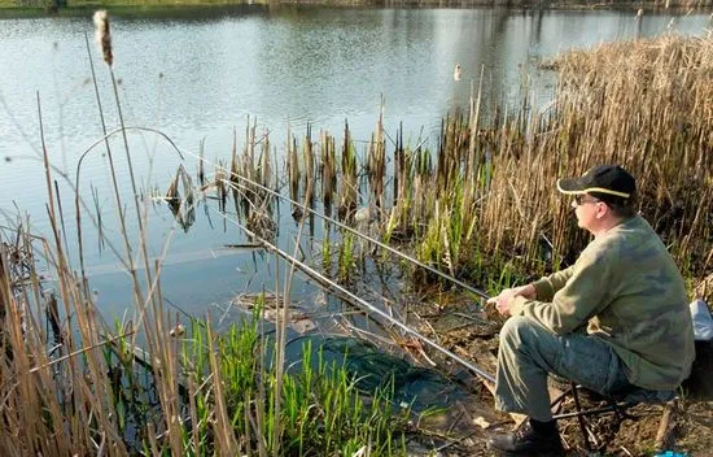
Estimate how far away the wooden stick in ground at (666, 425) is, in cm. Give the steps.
Opposite edges: (672, 400), (659, 451)
Physical span ~ 23.0 cm
Span in the image = sqrt((672 - 659)**2 + (451 - 400)**2) = 53 px
Focal length ~ 660 px
Distance = focal length * physical span / span in the image = 660 * 23.0 / 53 = 286.4 cm
